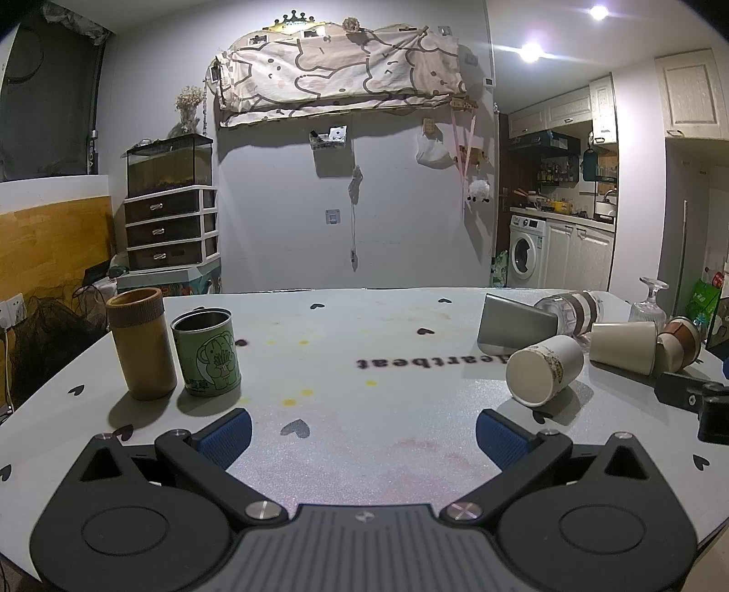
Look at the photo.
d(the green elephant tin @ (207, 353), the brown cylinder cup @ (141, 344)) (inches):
3.2
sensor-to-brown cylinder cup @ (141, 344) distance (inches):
12.5
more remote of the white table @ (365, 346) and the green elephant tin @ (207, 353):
white table
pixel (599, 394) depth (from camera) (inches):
13.5
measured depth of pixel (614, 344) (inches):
14.9
